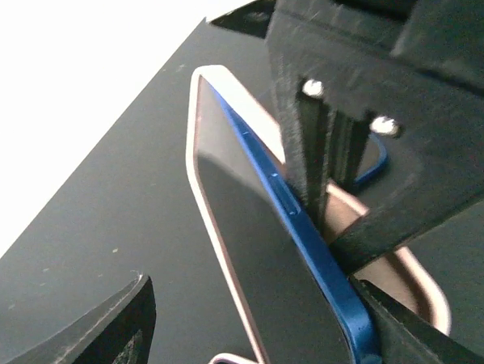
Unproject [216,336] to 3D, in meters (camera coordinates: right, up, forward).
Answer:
(-0.019, -0.112, 0.229)

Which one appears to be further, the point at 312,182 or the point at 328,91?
the point at 312,182

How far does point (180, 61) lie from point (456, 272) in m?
0.476

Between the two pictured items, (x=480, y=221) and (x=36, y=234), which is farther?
(x=36, y=234)

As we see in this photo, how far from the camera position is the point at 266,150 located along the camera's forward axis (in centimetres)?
12.0

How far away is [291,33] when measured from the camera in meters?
0.073

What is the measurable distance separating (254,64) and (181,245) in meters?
0.220

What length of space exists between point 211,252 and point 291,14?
0.225 m

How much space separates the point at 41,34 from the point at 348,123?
20.69 inches

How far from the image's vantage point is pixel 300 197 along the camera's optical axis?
0.100m

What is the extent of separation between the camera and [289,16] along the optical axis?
0.072 metres

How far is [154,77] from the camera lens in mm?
555

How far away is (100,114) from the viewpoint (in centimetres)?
55.5

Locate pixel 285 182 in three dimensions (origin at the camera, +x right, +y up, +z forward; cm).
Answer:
(1.4, 0.0, 10.5)

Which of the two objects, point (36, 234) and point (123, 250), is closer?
point (123, 250)

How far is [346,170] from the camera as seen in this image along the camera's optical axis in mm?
105

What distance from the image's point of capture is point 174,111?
0.444 m

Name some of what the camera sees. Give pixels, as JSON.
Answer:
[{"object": "pale pink phone case", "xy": [190, 159]}]
